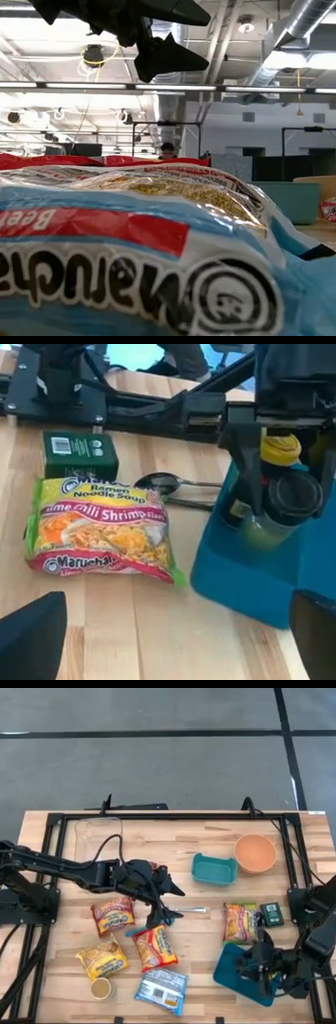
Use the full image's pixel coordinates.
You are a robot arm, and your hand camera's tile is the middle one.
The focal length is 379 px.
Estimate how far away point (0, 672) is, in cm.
6.8
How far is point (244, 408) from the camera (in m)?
0.309
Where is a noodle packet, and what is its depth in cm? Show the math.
Pixel: (102, 539)
Endpoints: (27, 523), (169, 533)
Apparent span = √((169 − 27)² + (533 − 523)²) = 142 px
Real span ≈ 13.3 cm
Depth = focal length × real span ÷ apparent span = 379 × 13.3 ÷ 142 = 35.5 cm
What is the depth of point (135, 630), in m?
0.326
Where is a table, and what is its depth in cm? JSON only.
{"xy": [160, 644], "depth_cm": 32.2}
